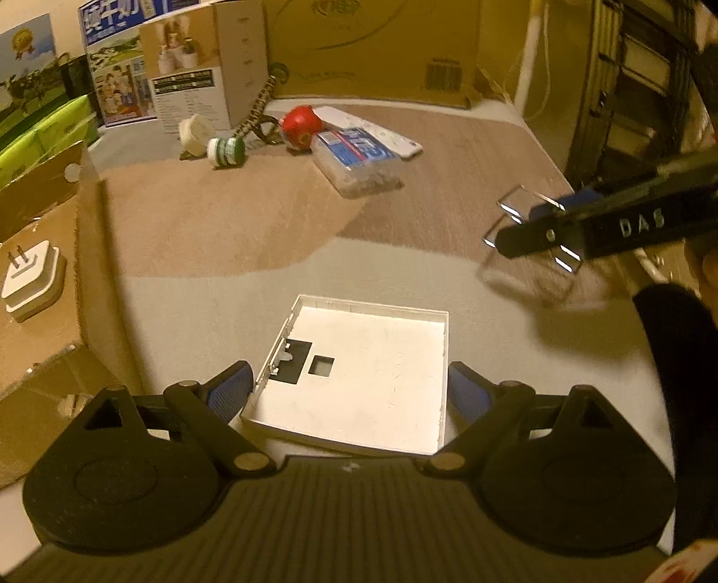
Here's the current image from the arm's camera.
What depth would a depth sensor at the camera report for the spot at [320, 102]?

45.6 centimeters

61 centimeters — is the spot at [159, 102] closer than that to the camera?

Yep

Give me the depth of the spot at [441, 26].

35.6 centimeters

distance from camera to the spot at [355, 84]?

45.0 centimeters

Which is at less depth: the spot at [178, 351] or the spot at [568, 86]?

The spot at [178, 351]

From where this photo was taken, how far away is the spot at [118, 238]?

24.8 centimeters

